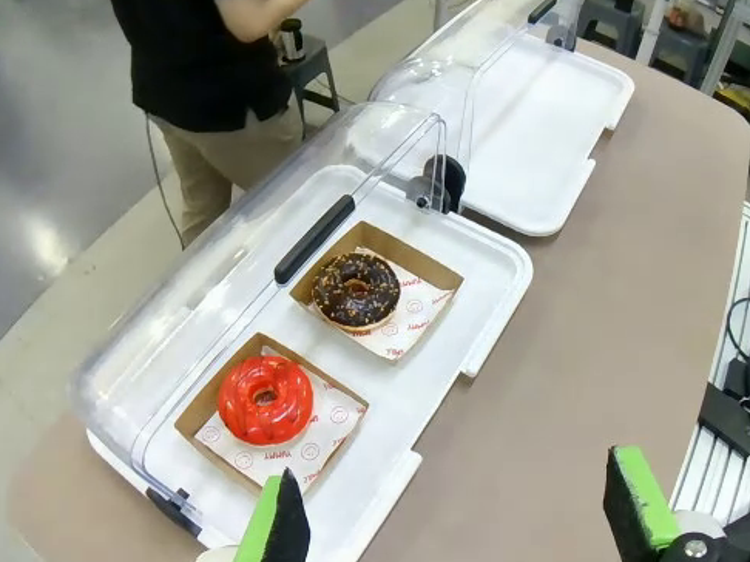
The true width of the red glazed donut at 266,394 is 90 millimetres.
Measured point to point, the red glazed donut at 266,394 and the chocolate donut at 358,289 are 152 millimetres apart.
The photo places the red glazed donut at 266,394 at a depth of 521 millimetres.
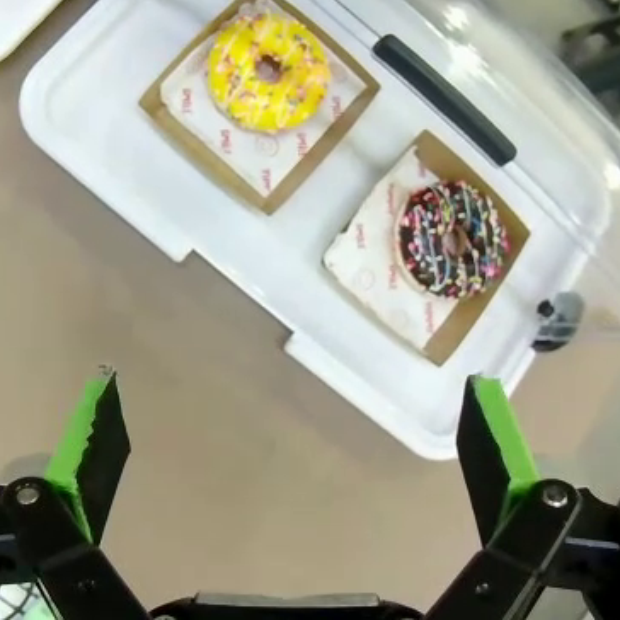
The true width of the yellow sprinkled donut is 92 millimetres.
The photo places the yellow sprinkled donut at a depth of 468 millimetres.
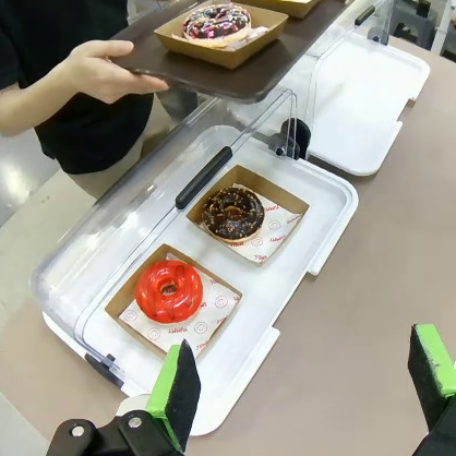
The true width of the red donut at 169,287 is 89 millimetres.
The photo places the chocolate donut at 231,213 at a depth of 595 millimetres.
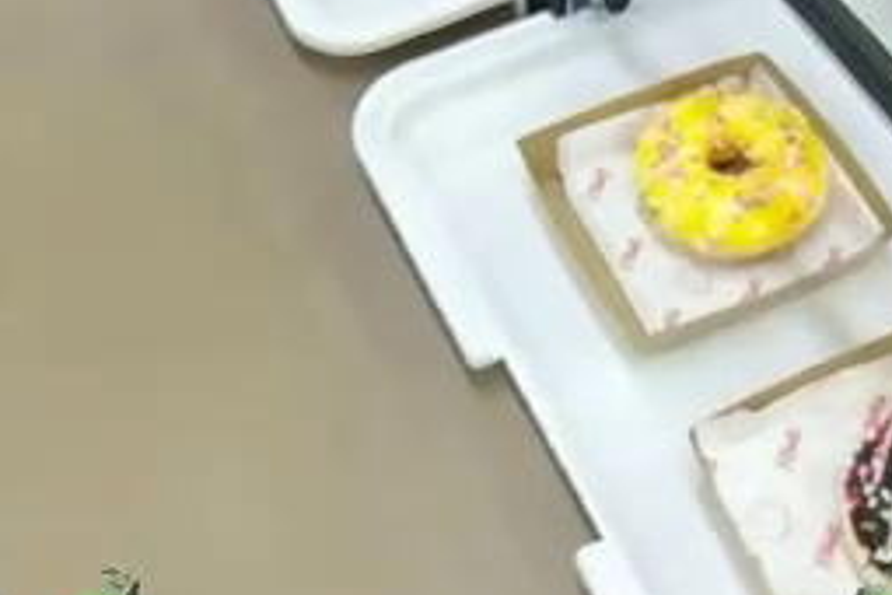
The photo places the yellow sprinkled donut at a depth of 618 millimetres.
